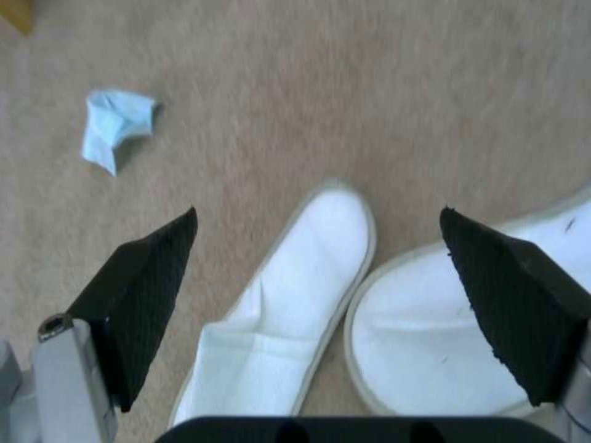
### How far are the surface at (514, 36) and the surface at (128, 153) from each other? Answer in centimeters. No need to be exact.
47 centimeters.

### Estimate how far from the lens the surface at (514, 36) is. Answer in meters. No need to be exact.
0.28 meters.

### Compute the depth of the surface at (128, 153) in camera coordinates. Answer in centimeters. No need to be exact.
42 centimeters.

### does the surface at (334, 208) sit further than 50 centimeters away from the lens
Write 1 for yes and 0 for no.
0

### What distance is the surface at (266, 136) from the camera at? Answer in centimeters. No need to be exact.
35 centimeters.

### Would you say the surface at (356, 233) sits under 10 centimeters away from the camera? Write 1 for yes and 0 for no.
0

